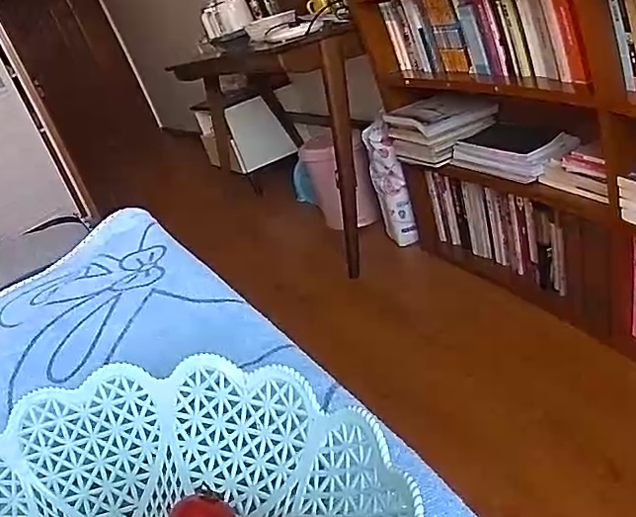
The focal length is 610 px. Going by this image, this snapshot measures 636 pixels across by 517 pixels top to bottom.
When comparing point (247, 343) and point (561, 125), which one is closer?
point (247, 343)

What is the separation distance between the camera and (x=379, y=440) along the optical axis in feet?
0.64

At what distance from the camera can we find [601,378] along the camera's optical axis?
4.164 ft

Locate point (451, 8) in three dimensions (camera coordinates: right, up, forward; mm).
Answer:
(379, 649, 1463)

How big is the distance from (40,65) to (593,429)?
17.022 feet

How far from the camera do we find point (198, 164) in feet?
12.81

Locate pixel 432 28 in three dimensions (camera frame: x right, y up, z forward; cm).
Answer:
(34.1, 62.9, 156.5)

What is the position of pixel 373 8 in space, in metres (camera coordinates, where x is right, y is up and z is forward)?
(0.207, 0.740, 1.702)

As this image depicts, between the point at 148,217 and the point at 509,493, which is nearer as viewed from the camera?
the point at 148,217

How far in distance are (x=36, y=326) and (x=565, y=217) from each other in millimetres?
1308

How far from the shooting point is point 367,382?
1455mm

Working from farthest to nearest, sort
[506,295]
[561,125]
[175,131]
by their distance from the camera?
[175,131] → [506,295] → [561,125]

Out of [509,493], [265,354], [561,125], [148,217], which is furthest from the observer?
[561,125]

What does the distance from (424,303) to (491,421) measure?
536 mm

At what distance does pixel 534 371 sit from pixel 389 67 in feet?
3.08

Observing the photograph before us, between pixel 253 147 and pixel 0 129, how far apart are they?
1.44 meters

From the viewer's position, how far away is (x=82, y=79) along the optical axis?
510.4 cm

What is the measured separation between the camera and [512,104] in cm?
164.8

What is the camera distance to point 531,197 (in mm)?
1439

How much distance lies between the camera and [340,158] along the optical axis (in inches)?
72.03

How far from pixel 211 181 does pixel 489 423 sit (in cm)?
252.1

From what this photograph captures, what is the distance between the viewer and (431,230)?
1983 mm

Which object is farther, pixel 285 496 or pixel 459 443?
pixel 459 443
